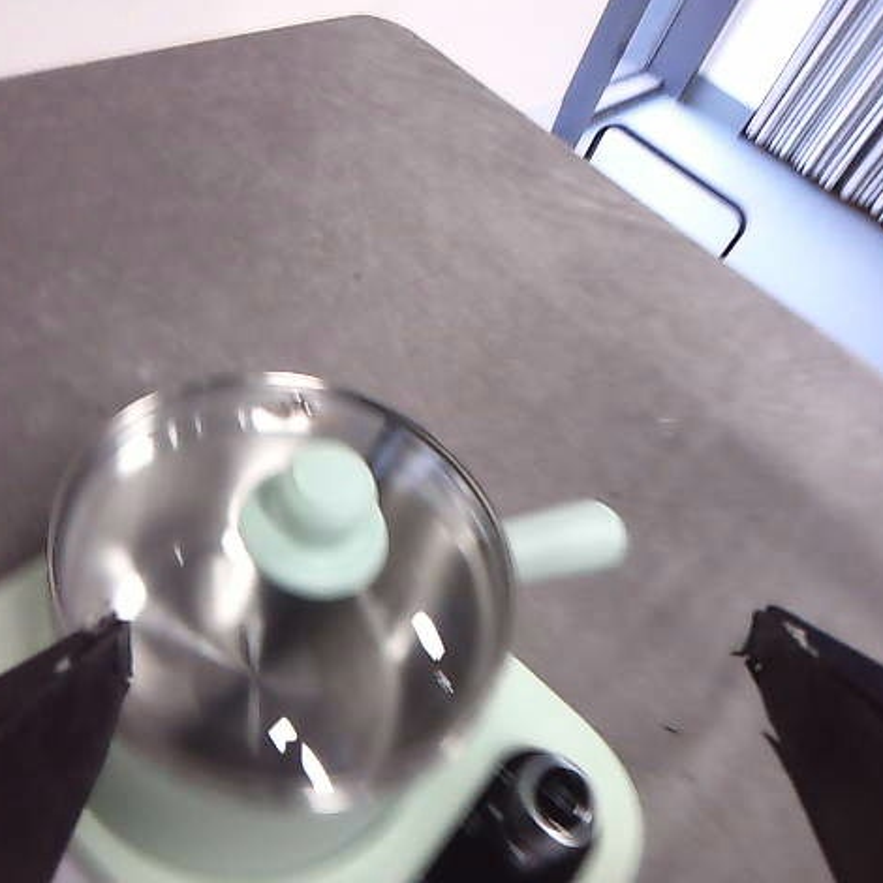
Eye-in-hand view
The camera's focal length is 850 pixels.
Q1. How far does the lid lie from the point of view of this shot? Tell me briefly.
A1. The camera sees the lid at a depth of 26.7 centimeters.

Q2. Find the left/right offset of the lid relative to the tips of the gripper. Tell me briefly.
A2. Lining my fingers up with the lid takes a sideways move of 4.4 centimeters left.

